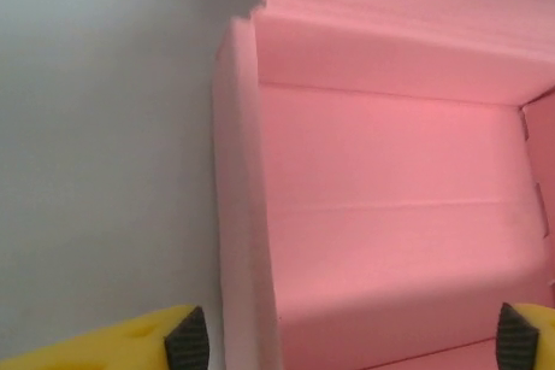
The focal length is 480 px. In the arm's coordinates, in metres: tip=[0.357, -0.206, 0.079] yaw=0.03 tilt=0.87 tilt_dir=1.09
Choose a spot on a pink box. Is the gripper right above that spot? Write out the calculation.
Pink box: pixel (420, 171)
Going straight down, the gripper lands at: (250, 314)
Error right in the picture ~ 0.068 m
Error up in the picture ~ 0.053 m
Picture right, in the arm's axes = (cos(yaw), sin(yaw)) = (cos(0.03), sin(0.03)) = (1.000, 0.030)
Picture up, in the arm's axes = (-sin(yaw), cos(yaw)) = (-0.030, 1.000)
Move = error right * picture right + error up * picture up = 0.068 * (1.000, 0.030) + 0.053 * (-0.030, 1.000) = (0.066, 0.055) m
New position = tip + move = (0.357, -0.206) + (0.066, 0.055) = (0.423, -0.151) m
Length of the move = sqrt(0.066**2 + 0.055**2) = 0.086 m
Lined up (within 0.02 m)? 0.086 >= 0.02, so no
